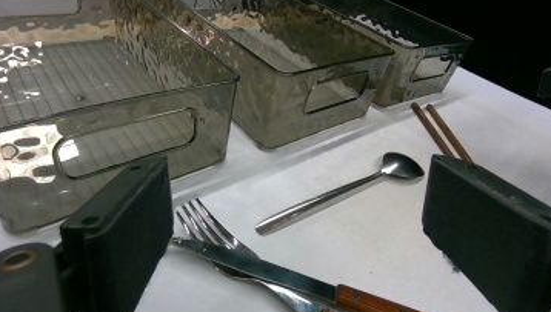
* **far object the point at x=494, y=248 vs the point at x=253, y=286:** the point at x=253, y=286
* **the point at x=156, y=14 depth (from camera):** 29.5 cm
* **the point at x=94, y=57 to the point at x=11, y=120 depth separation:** 9.9 cm
